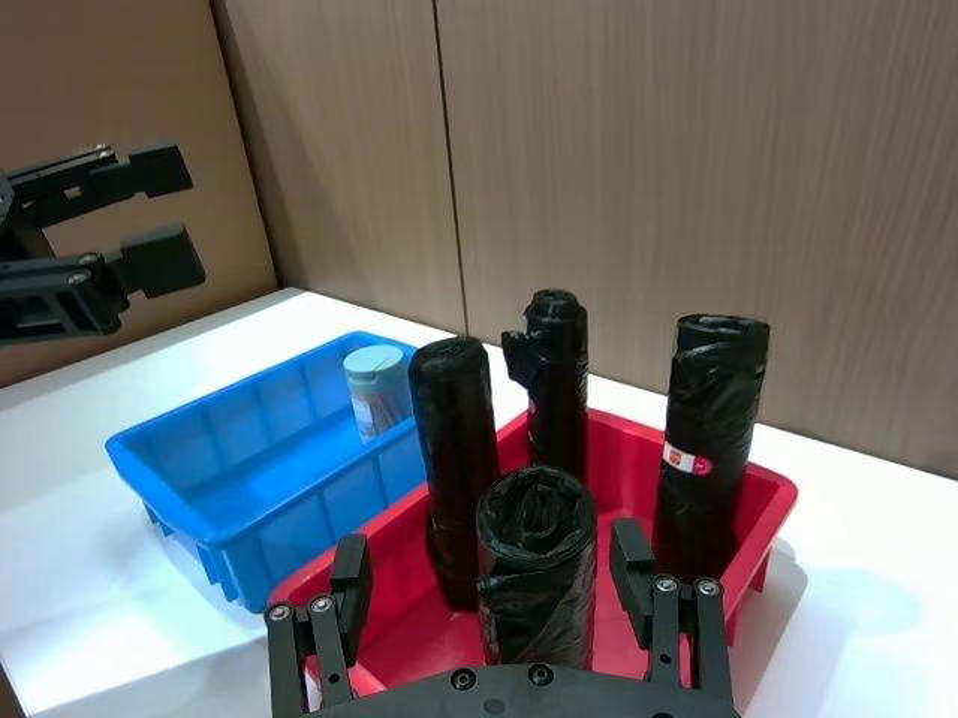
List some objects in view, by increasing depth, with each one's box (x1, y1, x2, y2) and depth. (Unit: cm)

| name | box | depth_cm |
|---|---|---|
| black plastic bag roll | [476, 467, 597, 669] | 18.7 |
| black plastic bag roll | [409, 338, 500, 610] | 28.7 |
| black plastic bag roll | [654, 314, 769, 577] | 28.9 |
| red plastic bin | [272, 410, 798, 696] | 33.9 |
| black plastic bag roll | [501, 289, 588, 482] | 35.6 |
| blue plastic bin | [106, 332, 425, 612] | 48.9 |

